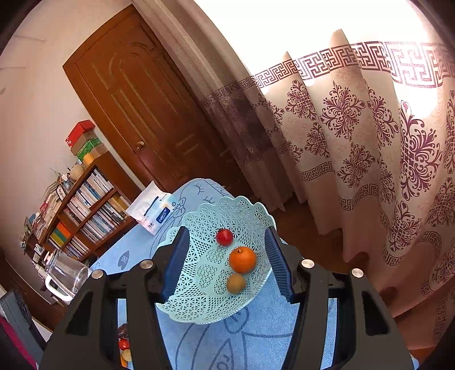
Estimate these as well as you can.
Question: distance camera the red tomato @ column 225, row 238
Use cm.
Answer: Approximately 28.4 cm

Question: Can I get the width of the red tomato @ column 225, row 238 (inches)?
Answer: Approximately 1.2 in

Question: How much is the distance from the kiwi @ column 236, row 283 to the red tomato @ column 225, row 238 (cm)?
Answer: Approximately 8.9 cm

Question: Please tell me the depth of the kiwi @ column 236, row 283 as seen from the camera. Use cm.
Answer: Approximately 20.6 cm

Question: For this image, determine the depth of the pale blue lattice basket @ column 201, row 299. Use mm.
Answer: Approximately 223 mm

